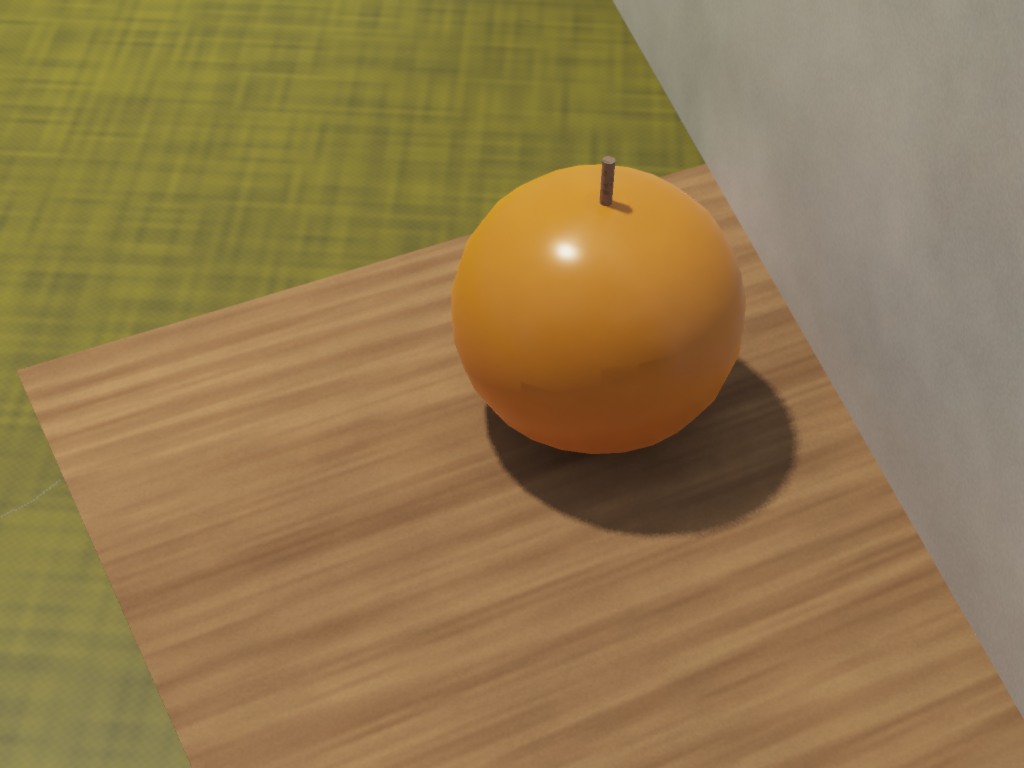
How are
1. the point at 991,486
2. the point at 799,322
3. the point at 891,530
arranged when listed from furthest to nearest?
the point at 799,322, the point at 891,530, the point at 991,486

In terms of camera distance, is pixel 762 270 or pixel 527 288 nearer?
pixel 527 288

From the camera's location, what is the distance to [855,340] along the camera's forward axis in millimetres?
370

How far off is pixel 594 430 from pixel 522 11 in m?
0.191

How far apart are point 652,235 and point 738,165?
9.3 cm

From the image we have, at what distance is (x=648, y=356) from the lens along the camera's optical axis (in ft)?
1.094

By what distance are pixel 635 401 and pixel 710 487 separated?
0.036m

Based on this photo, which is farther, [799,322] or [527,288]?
[799,322]

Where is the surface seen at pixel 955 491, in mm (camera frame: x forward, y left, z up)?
(335, -85, -21)

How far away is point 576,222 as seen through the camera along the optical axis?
33.8 centimetres

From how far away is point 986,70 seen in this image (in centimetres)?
29.7

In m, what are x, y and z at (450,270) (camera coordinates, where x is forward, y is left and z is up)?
(0.412, 0.014, 0.027)

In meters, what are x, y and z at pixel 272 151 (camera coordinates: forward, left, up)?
(0.445, 0.061, 0.059)

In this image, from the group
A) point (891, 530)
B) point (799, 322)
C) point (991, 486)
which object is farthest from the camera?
point (799, 322)

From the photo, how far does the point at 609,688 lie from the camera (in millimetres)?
326

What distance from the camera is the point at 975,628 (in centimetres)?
33.6

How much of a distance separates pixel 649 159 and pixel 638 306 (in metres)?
0.122

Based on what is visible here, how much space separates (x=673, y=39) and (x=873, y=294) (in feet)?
0.407

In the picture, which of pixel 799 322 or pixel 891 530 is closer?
pixel 891 530

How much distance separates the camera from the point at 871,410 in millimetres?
368

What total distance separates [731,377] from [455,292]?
0.071 metres

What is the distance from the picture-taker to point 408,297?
15.93 inches

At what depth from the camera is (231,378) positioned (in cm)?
38.4
